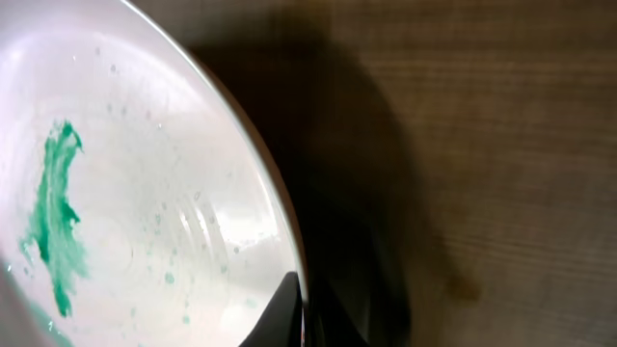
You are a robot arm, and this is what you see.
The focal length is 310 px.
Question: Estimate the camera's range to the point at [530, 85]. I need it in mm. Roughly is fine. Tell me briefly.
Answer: 81 millimetres from the camera.

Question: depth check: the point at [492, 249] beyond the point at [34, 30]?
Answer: no

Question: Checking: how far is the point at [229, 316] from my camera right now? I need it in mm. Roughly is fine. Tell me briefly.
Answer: 118 millimetres from the camera.

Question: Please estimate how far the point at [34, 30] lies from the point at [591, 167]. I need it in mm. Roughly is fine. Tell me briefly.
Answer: Approximately 198 millimetres.

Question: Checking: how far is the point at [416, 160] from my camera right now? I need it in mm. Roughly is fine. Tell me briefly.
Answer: 93 millimetres or so.

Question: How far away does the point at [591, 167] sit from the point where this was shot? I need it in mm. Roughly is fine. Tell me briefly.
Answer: Close to 79 millimetres.

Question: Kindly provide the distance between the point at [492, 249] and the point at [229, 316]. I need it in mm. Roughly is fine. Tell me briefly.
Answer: About 93 millimetres apart.

